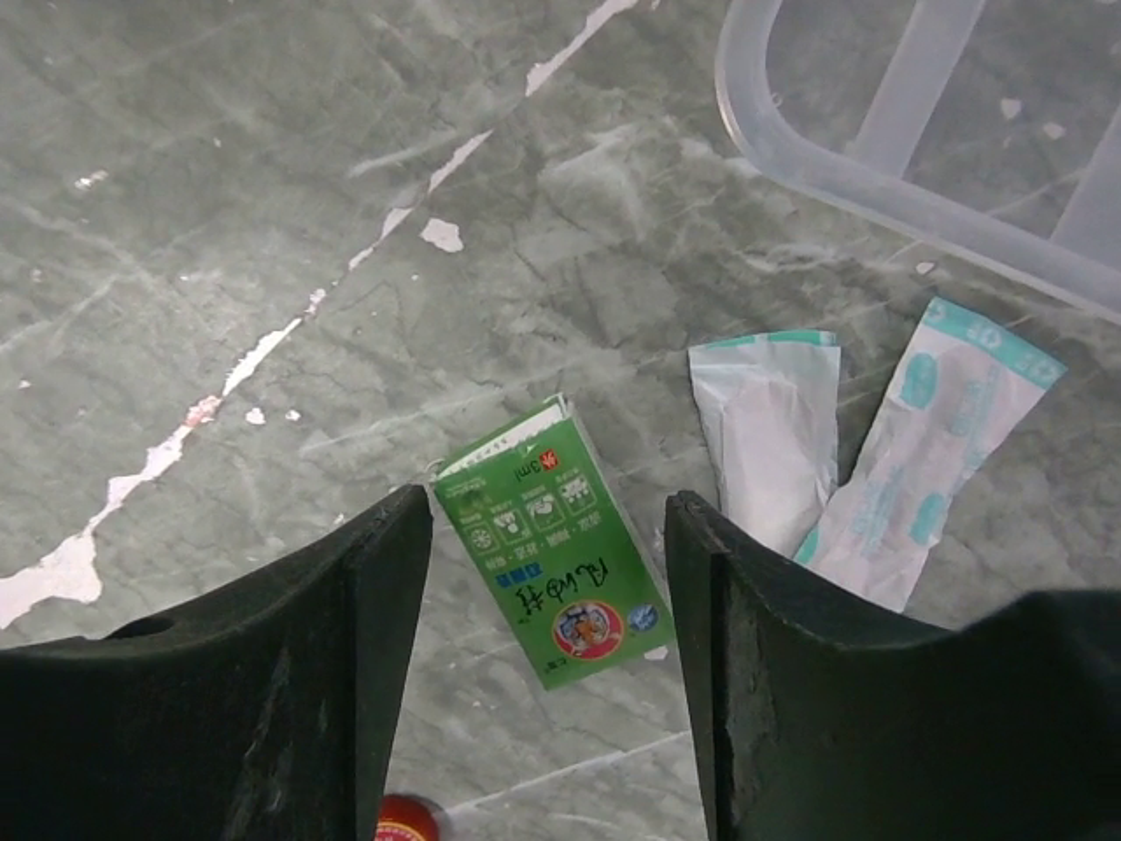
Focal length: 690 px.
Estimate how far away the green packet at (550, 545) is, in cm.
15.3
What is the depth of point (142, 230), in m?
0.146
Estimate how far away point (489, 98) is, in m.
0.140
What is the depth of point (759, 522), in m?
0.161
